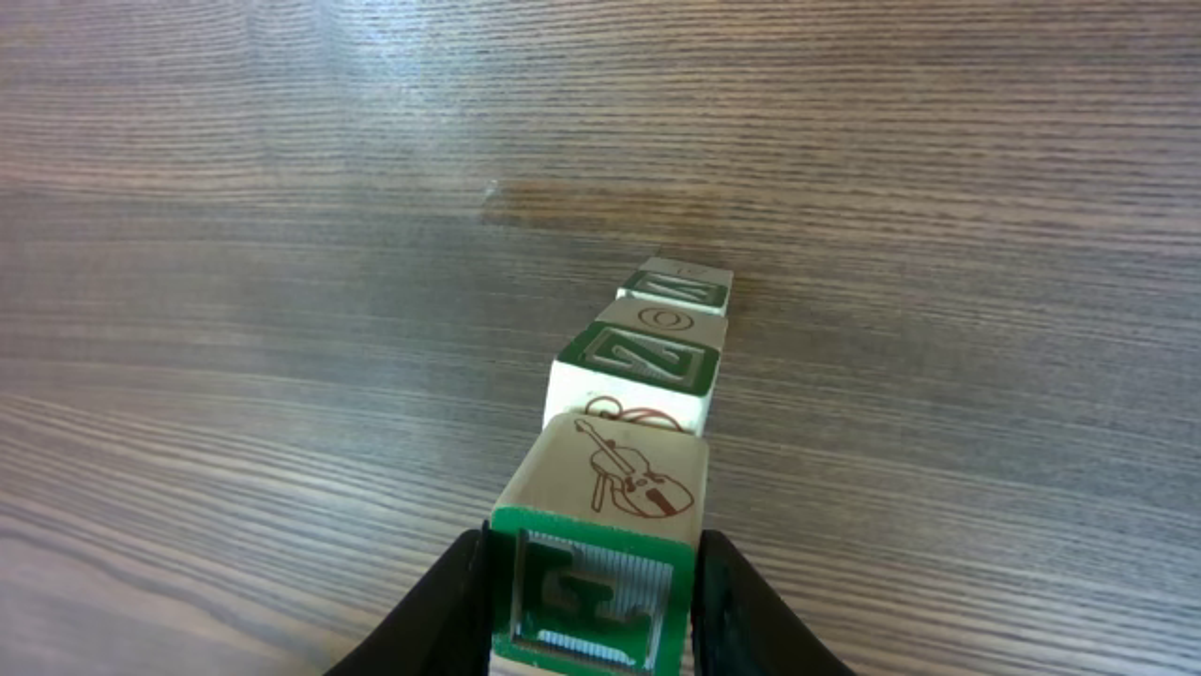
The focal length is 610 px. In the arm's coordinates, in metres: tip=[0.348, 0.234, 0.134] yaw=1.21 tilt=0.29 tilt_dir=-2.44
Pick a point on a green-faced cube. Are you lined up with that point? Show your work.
Green-faced cube: pixel (597, 509)
Going straight down, the gripper lands at: (593, 559)
Gap right in the image ≈ 0.001 m
Gap up in the image ≈ 0.011 m
Image right, in the arm's axes = (cos(yaw), sin(yaw)) = (cos(1.21), sin(1.21)) = (0.353, 0.936)
Image up, in the arm's axes = (-sin(yaw), cos(yaw)) = (-0.936, 0.353)
Move = gap right · image right + gap up · image up = 0.001 · (0.353, 0.936) + 0.011 · (-0.936, 0.353) = (-0.010, 0.005) m
Target = tip + move = (0.348, 0.234) + (-0.010, 0.005) = (0.338, 0.239) m
Length of the move = √((-0.010)² + 0.005²) = 0.011 m
Lined up (within 0.02 m)? 0.011 < 0.02, so yes
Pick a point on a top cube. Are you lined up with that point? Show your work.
Top cube: pixel (678, 282)
Going straight down, the gripper lands at: (593, 559)
Gap right in the image ≈ -0.003 m
Gap up in the image ≈ 0.023 m
Image right, in the arm's axes = (cos(yaw), sin(yaw)) = (cos(1.21), sin(1.21)) = (0.353, 0.936)
Image up, in the arm's axes = (-sin(yaw), cos(yaw)) = (-0.936, 0.353)
Move = gap right · image right + gap up · image up = -0.003 · (0.353, 0.936) + 0.023 · (-0.936, 0.353) = (-0.023, 0.005) m
Target = tip + move = (0.348, 0.234) + (-0.023, 0.005) = (0.325, 0.239) m
Length of the move = √((-0.023)² + 0.005²) = 0.024 m
Lined up (within 0.02 m)? 0.024 ≥ 0.02, so no
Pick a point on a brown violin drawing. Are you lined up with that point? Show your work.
Brown violin drawing: pixel (648, 494)
Going straight down, the gripper lands at: (593, 559)
Gap right in the image ≈ 0.007 m
Gap up in the image ≈ 0.011 m
Image right, in the arm's axes = (cos(yaw), sin(yaw)) = (cos(1.21), sin(1.21)) = (0.353, 0.936)
Image up, in the arm's axes = (-sin(yaw), cos(yaw)) = (-0.936, 0.353)
Move = gap right · image right + gap up · image up = 0.007 · (0.353, 0.936) + 0.011 · (-0.936, 0.353) = (-0.008, 0.010) m
Target = tip + move = (0.348, 0.234) + (-0.008, 0.010) = (0.340, 0.244) m
Length of the move = √((-0.008)² + 0.010²) = 0.013 m
Lined up (within 0.02 m)? 0.013 < 0.02, so yes
